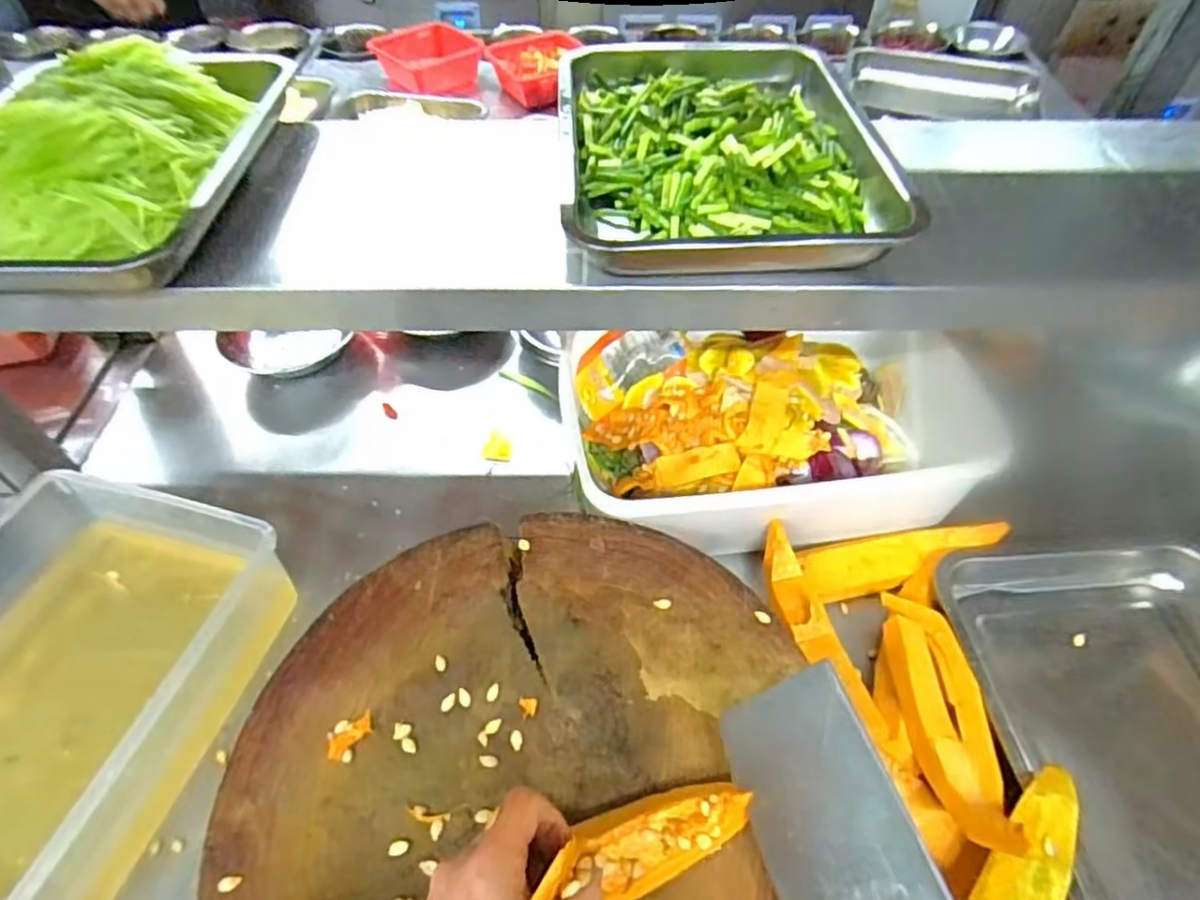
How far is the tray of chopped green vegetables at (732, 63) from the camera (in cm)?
59.0
